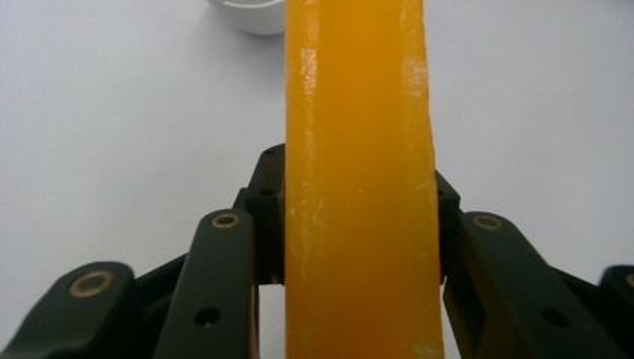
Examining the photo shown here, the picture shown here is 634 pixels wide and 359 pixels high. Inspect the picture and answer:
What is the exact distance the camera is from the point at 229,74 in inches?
9.06

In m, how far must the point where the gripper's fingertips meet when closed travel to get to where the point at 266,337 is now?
0.134

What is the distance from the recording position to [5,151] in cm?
21.3

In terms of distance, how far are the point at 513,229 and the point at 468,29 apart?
0.219m

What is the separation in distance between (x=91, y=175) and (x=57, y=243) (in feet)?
0.150

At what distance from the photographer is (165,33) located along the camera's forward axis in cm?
23.6

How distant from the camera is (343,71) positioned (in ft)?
0.253

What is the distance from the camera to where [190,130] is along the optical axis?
220mm

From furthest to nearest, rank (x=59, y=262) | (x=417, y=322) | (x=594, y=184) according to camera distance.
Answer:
(x=594, y=184)
(x=59, y=262)
(x=417, y=322)

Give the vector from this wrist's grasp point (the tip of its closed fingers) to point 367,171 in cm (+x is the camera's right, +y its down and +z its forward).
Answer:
(0.7, 0.3, -3.4)

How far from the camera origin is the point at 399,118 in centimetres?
7.6

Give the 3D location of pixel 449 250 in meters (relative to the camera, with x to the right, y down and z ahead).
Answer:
(0.033, 0.018, 0.082)

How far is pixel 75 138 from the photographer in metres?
0.216

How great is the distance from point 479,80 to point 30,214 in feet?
1.033

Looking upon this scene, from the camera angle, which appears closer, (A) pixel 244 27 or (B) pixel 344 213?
(B) pixel 344 213

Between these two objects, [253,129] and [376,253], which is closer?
[376,253]

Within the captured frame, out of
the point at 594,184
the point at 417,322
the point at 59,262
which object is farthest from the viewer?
the point at 594,184

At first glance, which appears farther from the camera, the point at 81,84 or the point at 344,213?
the point at 81,84

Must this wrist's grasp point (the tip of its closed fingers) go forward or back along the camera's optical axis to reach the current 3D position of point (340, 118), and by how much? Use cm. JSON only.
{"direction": "back", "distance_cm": 3.2}

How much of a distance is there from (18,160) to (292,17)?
0.763 ft

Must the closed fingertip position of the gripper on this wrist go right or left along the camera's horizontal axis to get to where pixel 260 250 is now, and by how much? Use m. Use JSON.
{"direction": "left", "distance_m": 0.019}

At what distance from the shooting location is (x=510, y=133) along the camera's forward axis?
22.6 cm

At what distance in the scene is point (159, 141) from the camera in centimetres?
21.8

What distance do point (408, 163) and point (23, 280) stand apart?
0.243 meters

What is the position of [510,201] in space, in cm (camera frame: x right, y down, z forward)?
(12.9, 1.4, 21.6)

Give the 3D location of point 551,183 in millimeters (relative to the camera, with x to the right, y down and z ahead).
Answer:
(159, 2, 219)

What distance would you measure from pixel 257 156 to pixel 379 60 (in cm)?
15.0
